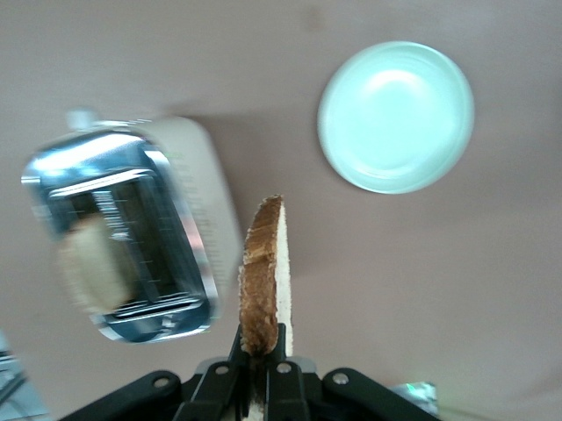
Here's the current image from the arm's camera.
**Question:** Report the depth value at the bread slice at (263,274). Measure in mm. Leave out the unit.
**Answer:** 141

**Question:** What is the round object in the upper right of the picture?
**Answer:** The round object in the upper right is a pale green plate.

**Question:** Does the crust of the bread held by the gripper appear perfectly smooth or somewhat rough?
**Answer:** The brown crust appears somewhat rough and uneven.

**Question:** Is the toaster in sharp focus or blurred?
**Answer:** The toaster appears blurred.

